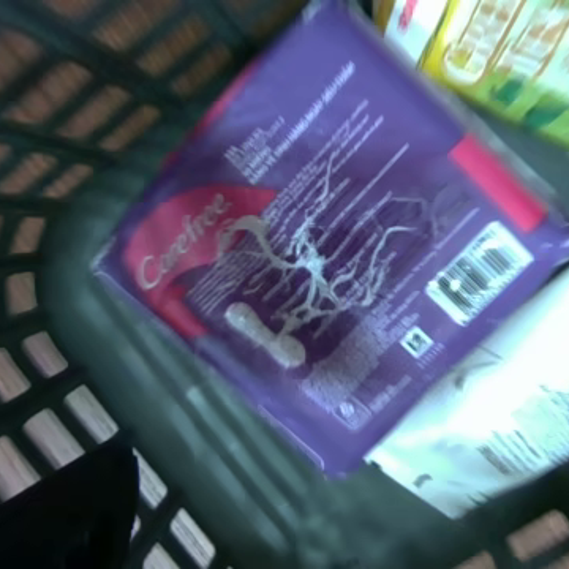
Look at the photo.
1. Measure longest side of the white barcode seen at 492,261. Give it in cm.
3.4 cm
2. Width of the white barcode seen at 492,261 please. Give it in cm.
2.0 cm
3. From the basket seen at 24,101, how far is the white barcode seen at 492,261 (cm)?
15.8 cm
